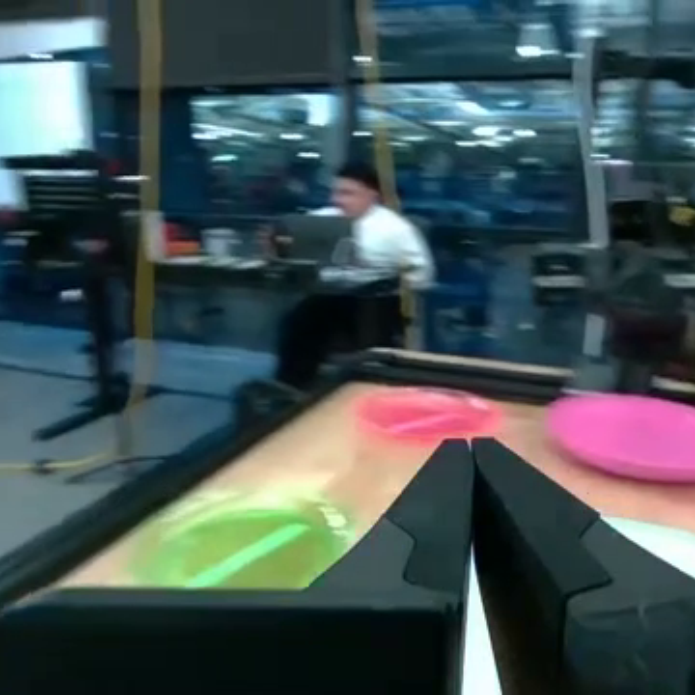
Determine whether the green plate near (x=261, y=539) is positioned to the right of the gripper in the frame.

no

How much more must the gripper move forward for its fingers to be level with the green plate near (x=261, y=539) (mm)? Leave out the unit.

273

